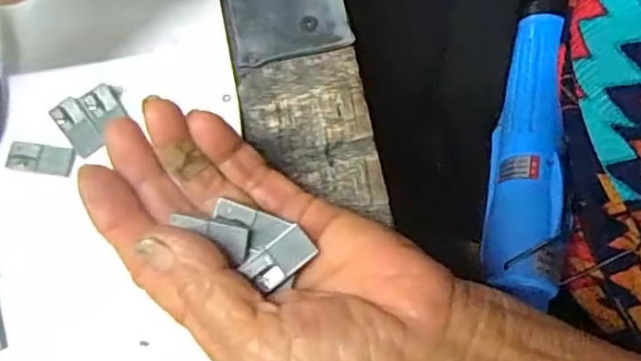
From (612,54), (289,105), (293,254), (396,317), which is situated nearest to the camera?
(396,317)

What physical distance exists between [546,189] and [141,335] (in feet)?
0.609

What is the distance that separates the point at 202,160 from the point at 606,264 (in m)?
0.188

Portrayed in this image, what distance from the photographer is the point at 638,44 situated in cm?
22.1

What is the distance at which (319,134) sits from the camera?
262 millimetres

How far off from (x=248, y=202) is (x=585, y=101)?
0.147 meters

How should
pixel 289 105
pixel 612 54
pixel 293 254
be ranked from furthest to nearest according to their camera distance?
1. pixel 289 105
2. pixel 612 54
3. pixel 293 254

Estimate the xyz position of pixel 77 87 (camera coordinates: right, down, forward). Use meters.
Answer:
(-0.109, -0.042, 0.281)

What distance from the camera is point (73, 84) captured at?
0.281 metres

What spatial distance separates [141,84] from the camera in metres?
0.279

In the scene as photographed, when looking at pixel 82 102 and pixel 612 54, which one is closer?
pixel 612 54

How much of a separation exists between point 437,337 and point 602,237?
0.436 feet

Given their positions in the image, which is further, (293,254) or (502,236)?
(502,236)

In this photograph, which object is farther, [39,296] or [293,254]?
[39,296]

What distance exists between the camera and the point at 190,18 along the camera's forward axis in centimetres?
28.9

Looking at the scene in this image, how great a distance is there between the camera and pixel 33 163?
27.1 cm

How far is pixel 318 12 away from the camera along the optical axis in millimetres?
276

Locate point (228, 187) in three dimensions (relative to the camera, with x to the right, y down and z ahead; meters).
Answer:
(-0.032, 0.003, 0.220)

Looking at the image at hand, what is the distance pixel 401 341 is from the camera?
0.180m

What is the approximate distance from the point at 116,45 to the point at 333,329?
181mm

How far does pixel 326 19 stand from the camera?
0.274 m

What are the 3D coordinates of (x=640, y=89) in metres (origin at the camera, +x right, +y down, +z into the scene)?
(0.119, -0.034, 0.223)

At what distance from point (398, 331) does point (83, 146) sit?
165 millimetres
